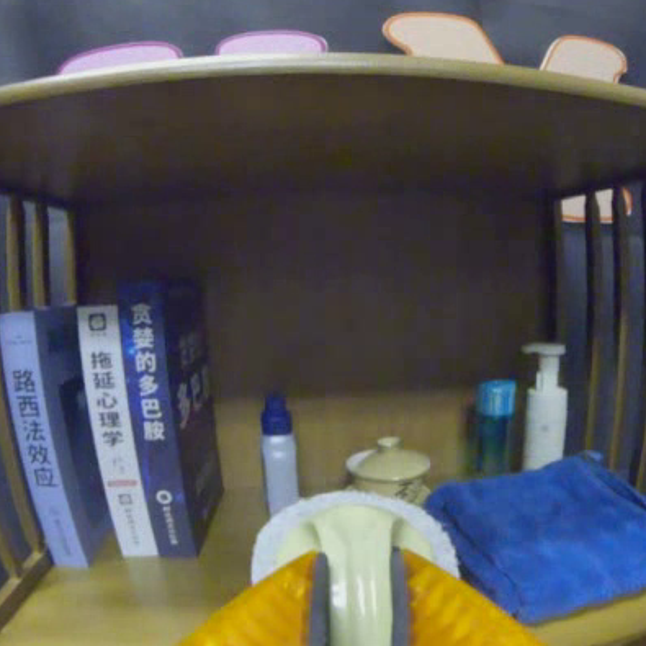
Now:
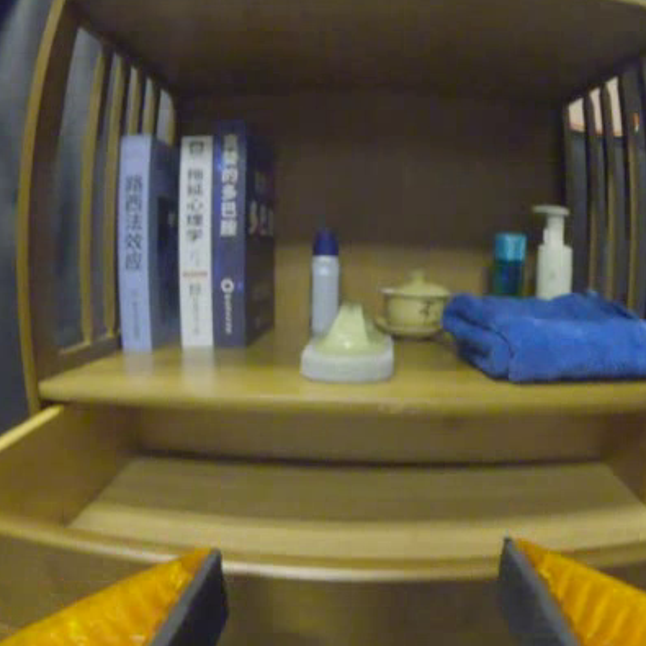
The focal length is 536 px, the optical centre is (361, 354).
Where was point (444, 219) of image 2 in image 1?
[413, 350]
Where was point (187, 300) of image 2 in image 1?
[118, 510]
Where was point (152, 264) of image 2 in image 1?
[67, 470]
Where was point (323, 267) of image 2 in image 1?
[275, 449]
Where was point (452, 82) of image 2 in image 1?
[423, 184]
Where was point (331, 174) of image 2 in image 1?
[273, 304]
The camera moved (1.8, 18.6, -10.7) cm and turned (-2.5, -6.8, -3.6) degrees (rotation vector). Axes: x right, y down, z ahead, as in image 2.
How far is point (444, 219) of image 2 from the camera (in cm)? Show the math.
Same point in image 1: (413, 350)
Lens distortion: too large to triangulate
Depth by eye ~ 69.6 cm
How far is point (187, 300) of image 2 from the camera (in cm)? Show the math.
Same point in image 1: (118, 510)
Lens distortion: too large to triangulate
Depth by eye ~ 54.0 cm
